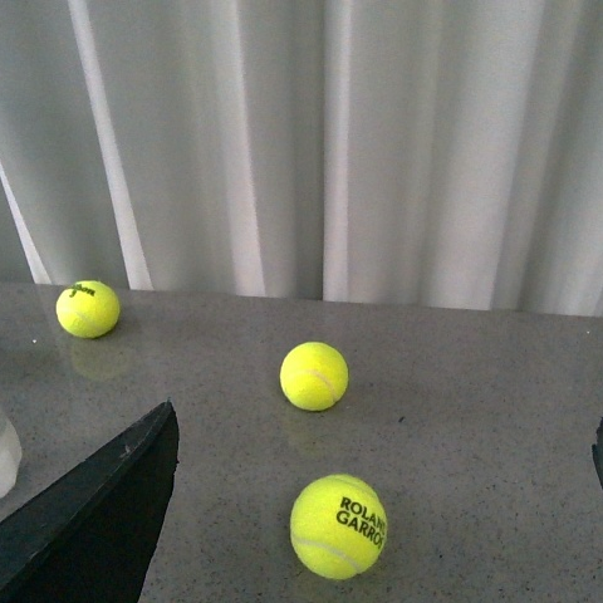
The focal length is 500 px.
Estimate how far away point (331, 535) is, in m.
0.325
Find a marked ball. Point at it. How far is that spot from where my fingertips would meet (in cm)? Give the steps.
Where the fingertips would meet: at (376, 419), depth ≈ 10.0 cm
Marked ball: at (337, 526), depth ≈ 32.6 cm
Forward = object depth − fingertip depth = 32.6 − 10.0 = 22.6 cm
Right of the fingertips ≈ -0.8 cm
Down from the fingertips ≈ 12.1 cm
Total distance = √(forward² + right² + down²) = √(22.6² + (-0.8)² + 12.1²) = 25.6 cm
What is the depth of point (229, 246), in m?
0.702
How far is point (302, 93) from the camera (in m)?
0.586
